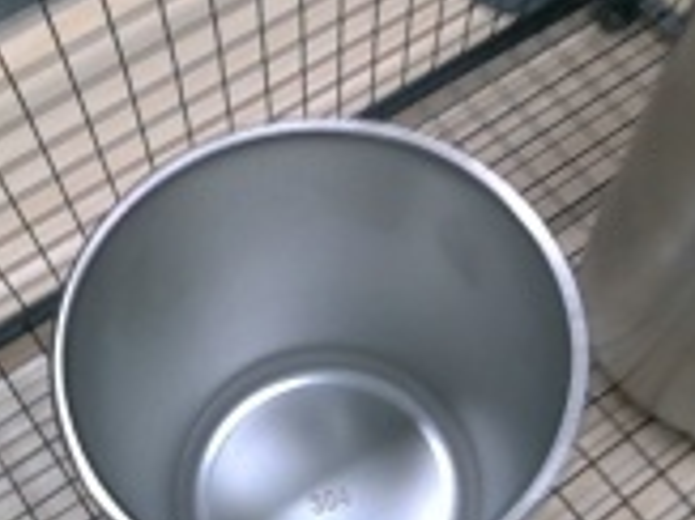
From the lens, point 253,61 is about 12.5 inches away.
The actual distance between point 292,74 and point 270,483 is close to 5.7 inches.
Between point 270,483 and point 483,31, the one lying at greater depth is point 483,31.
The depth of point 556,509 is 9.7 inches.
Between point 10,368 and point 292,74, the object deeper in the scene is point 292,74.
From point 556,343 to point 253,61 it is 7.6 inches.
